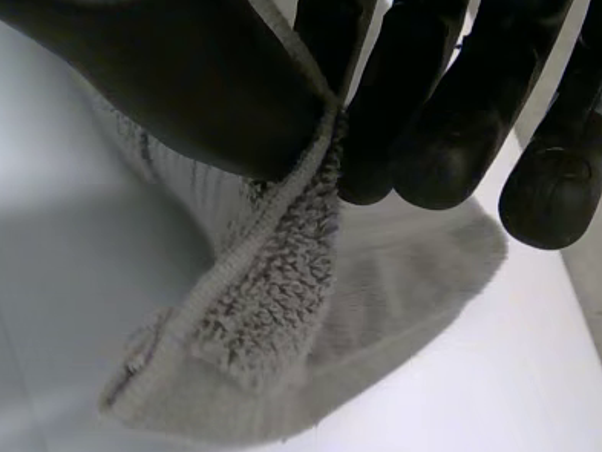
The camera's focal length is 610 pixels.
- Between point [57, 77] and point [20, 245], which is nearer the lens?
[A] point [57, 77]
[B] point [20, 245]
- [B]
- Which has more distance from the camera: point [114, 316] or point [558, 293]?
[A] point [114, 316]
[B] point [558, 293]
- [B]
- Looking at this photo, is point [422, 25] farther from the camera than point [25, 206]?
[A] No
[B] Yes
- [A]
- Camera-to-point [43, 114] range?
[A] 17.3 cm
[B] 24.4 cm
- [B]
- In three-dimensional space, how far apart are point [20, 245] and point [57, 77]?
[A] 12.2 cm
[B] 7.5 cm
- [B]
